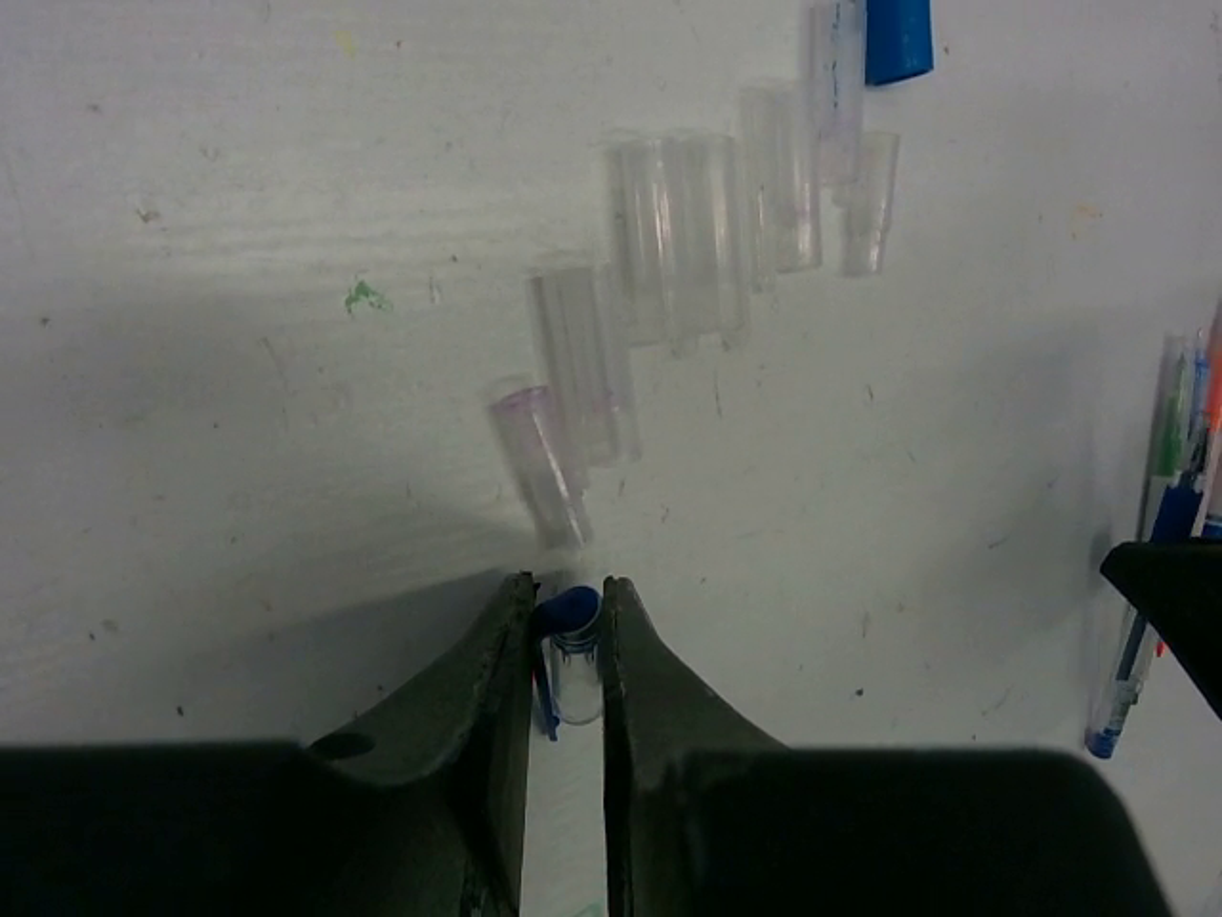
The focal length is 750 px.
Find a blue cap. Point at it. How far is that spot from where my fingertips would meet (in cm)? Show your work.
Where the fingertips would meet: at (581, 587), depth: about 14.8 cm
Blue cap: at (884, 46), depth: about 17.3 cm
Ahead = object depth - fingertip depth = 17.3 - 14.8 = 2.5 cm
Right of the fingertips: about 7.0 cm
Down from the fingertips: about -12.3 cm
Total distance = sqrt(ahead^2 + right^2 + down^2) = sqrt(2.5^2 + 7.0^2 + (-12.3)^2) = 14.4 cm
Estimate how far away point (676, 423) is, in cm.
16.6
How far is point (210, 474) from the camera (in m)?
0.119
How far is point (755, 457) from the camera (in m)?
0.179
